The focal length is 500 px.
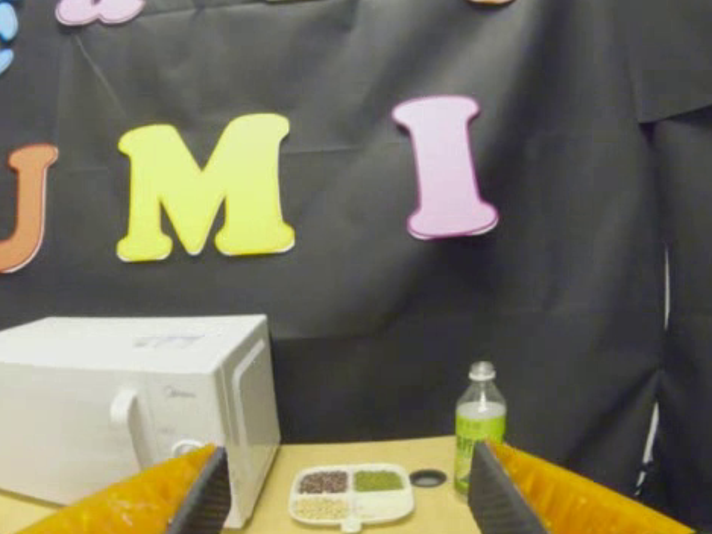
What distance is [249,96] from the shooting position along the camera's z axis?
32.57 inches

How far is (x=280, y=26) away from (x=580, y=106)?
0.595 metres

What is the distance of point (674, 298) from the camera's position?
2.441 ft

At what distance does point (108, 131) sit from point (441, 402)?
84.0 cm

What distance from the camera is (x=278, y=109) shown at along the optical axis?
82.9 cm

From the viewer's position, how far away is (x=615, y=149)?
0.783 metres

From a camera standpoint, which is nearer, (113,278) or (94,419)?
(94,419)

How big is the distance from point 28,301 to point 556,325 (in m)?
0.984

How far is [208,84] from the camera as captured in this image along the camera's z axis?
0.823 meters

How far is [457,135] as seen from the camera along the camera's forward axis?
80.1 cm

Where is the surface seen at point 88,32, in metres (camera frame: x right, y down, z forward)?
(-0.556, -0.562, 0.796)

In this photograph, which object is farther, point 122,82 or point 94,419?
point 122,82

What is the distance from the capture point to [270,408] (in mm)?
707

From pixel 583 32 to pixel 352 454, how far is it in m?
0.982

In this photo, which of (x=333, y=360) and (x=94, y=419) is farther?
(x=333, y=360)

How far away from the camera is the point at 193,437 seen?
45.5 centimetres

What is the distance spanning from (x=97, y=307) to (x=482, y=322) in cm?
69.1

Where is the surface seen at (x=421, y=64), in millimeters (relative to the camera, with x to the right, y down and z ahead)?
(124, -421, 817)

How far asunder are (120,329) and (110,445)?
24.2cm

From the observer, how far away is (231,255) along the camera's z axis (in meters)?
0.823

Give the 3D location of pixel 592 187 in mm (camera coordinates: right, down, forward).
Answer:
(428, -160, 791)
